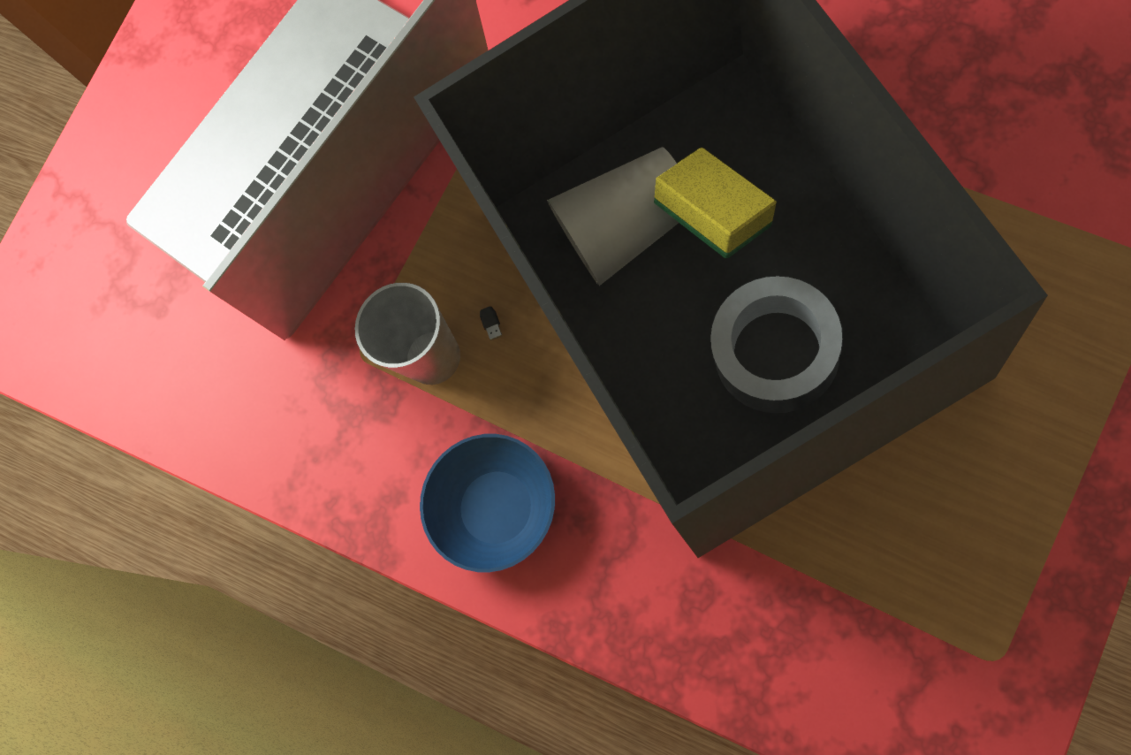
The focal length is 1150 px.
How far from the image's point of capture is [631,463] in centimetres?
103.5

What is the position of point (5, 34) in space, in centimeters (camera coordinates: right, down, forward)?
(-112.8, -69.0, 231.9)

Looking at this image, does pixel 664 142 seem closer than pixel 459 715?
Yes

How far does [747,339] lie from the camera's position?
40.98 inches

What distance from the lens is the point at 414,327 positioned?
1.085 meters

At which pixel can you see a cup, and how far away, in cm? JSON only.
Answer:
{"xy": [615, 214], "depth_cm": 100.7}

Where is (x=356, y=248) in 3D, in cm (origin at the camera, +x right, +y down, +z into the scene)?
(-20.7, -12.7, 114.1)

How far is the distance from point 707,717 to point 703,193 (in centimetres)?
44.0

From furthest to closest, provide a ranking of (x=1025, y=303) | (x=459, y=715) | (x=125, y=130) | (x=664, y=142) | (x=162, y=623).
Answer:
(x=459, y=715), (x=162, y=623), (x=125, y=130), (x=664, y=142), (x=1025, y=303)

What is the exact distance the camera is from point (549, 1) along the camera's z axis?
1.177 metres

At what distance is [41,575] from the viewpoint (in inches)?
54.21

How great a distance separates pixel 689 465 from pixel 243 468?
0.429 m

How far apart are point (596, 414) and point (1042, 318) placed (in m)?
0.398

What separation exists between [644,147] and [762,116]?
0.116 metres

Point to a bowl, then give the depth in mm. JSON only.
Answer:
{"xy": [487, 502], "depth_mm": 1048}

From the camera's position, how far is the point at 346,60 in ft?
3.905

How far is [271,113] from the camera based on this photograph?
1192mm

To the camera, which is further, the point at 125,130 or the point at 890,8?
the point at 125,130

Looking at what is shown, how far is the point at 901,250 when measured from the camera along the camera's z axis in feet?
3.284
